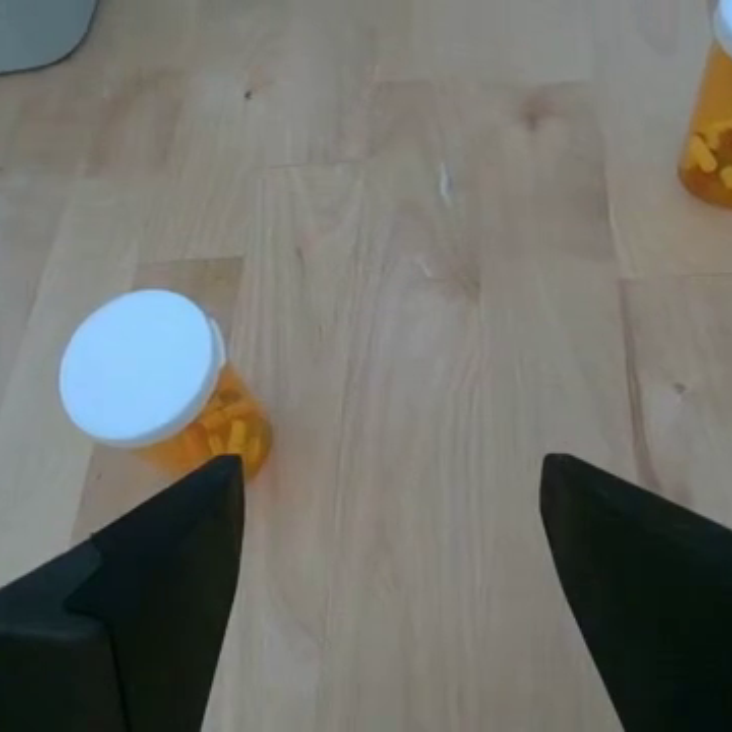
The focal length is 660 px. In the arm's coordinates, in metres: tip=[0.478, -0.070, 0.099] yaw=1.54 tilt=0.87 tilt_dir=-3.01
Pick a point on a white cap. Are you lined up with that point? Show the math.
White cap: at (143, 358)
Spot straight below the gripper: (436, 597)
Offset right in the picture ≈ -0.070 m
Offset up in the picture ≈ 0.052 m
Picture right, in the arm's axes = (cos(yaw), sin(yaw)) = (cos(1.54), sin(1.54)) = (0.031, 1.000)
Picture up, in the arm's axes = (-sin(yaw), cos(yaw)) = (-1.000, 0.031)
Move = offset right × picture right + offset up × picture up = -0.070 × (0.031, 1.000) + 0.052 × (-1.000, 0.031) = (-0.054, -0.068) m
Target = tip + move = (0.478, -0.070) + (-0.054, -0.068) = (0.424, -0.138) m
Distance to move = √((-0.054)² + (-0.068)²) = 0.087 m
Lined up (within 0.02 m)? 0.087 ≥ 0.02, so no
